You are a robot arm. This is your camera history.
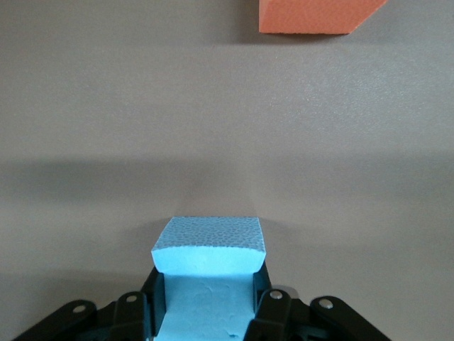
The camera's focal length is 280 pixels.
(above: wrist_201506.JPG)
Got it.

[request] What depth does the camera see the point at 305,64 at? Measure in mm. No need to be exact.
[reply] 180 mm.
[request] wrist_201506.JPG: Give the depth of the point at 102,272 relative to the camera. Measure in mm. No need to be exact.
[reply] 200 mm.
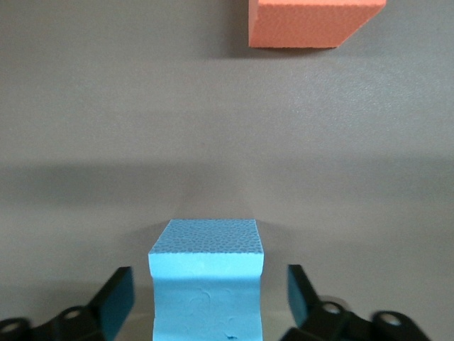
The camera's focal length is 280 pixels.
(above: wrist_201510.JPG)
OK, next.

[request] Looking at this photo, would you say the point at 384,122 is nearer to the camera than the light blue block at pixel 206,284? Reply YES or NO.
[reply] NO.
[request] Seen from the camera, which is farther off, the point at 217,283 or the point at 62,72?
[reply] The point at 62,72.
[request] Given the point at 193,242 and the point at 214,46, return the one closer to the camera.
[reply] The point at 193,242.
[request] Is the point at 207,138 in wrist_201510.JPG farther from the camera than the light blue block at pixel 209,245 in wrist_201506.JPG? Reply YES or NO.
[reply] YES.
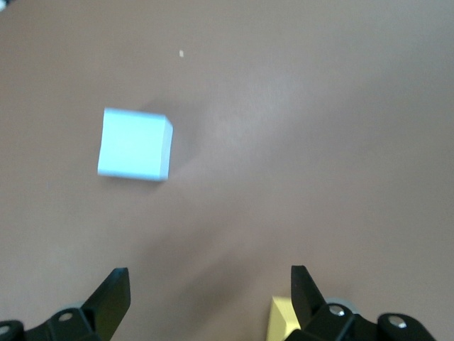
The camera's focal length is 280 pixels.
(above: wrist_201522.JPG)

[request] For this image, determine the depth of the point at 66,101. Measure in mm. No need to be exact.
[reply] 322 mm.
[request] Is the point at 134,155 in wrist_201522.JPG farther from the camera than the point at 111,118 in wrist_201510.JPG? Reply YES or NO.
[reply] YES.
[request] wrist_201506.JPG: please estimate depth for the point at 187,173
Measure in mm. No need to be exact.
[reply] 190 mm.
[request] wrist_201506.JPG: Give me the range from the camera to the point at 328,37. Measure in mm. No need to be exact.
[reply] 177 mm.
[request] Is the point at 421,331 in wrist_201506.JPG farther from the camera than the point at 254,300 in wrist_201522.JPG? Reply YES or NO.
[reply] NO.
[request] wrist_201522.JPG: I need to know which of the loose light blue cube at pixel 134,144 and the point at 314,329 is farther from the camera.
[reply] The loose light blue cube at pixel 134,144.
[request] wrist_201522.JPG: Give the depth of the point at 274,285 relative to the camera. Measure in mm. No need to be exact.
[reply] 336 mm.
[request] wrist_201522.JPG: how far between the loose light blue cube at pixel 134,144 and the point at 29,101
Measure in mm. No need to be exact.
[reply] 161 mm.
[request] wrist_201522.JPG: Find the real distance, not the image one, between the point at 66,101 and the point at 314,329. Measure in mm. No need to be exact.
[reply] 347 mm.
